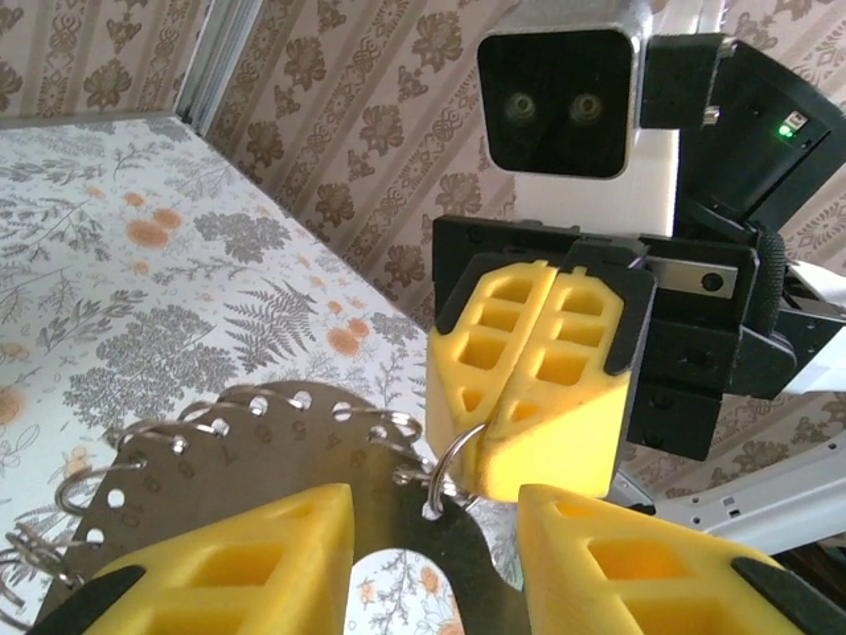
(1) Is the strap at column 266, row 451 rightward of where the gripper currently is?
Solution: no
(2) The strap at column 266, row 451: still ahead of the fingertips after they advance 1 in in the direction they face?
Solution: no
